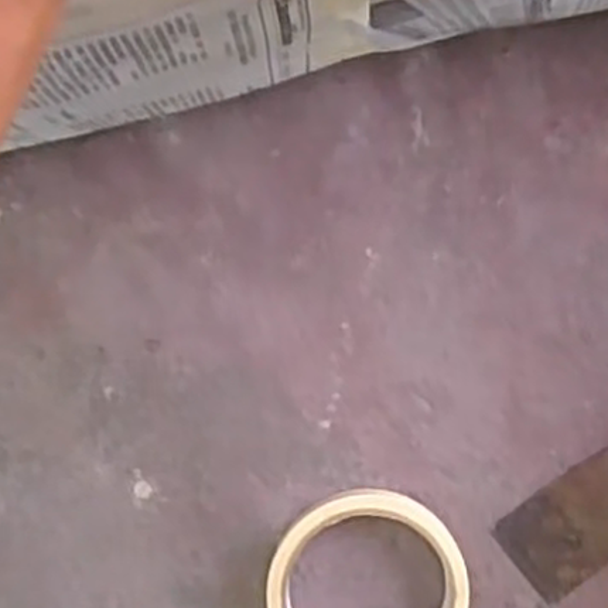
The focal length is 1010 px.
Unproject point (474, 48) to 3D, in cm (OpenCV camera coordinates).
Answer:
(8.0, -11.9, 48.2)

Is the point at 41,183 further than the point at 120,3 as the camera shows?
Yes

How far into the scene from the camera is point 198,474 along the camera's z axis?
47.7cm

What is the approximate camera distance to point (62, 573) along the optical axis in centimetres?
48.0

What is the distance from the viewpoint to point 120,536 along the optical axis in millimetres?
479

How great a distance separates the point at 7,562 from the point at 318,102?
0.261 m

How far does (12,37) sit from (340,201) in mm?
275

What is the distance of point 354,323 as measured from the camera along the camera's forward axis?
0.479 metres

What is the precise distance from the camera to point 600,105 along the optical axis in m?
0.474

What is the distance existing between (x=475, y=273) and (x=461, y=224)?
24 millimetres

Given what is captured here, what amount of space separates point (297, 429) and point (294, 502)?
3.5 cm

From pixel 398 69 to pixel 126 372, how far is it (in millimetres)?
190

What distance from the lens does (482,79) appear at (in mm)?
480

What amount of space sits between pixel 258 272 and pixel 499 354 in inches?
4.78

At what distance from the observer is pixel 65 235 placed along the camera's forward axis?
48.5 centimetres

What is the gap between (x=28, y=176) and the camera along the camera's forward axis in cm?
48.4

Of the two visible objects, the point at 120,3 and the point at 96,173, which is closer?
the point at 120,3

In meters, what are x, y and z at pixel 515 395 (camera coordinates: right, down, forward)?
(0.101, 0.044, 0.478)

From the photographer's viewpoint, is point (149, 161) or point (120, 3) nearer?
point (120, 3)

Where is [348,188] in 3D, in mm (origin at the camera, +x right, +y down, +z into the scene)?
(21, -54, 481)

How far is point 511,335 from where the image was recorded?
0.478 meters
